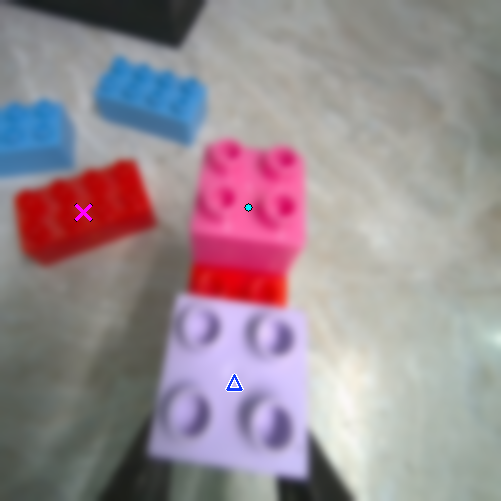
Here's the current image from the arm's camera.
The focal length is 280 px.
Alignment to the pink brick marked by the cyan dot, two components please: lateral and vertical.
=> right by 0.7 cm, up by 6.5 cm
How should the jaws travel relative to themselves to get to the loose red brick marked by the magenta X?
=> left by 7.0 cm, up by 4.2 cm, forward by 7.3 cm
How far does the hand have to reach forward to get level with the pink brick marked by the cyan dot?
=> around 0.8 cm
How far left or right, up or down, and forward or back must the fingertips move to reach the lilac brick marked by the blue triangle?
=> right by 0.2 cm, up by 4.1 cm, back by 2.2 cm
